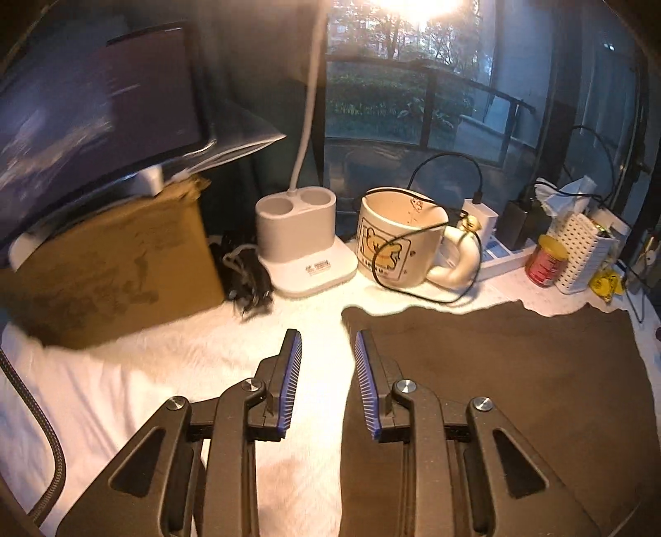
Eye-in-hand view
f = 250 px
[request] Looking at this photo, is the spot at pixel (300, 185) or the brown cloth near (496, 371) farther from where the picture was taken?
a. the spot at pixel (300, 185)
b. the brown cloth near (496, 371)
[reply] a. the spot at pixel (300, 185)
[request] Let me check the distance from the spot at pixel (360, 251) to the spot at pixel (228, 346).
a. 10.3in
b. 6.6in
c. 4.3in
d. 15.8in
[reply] b. 6.6in
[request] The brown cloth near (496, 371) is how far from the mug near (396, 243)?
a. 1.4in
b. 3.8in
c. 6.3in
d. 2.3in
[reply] c. 6.3in
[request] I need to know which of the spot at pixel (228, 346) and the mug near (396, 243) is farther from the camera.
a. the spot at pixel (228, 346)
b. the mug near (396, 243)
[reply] b. the mug near (396, 243)
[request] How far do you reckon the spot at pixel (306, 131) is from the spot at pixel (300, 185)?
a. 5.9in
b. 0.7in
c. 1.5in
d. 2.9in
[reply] d. 2.9in
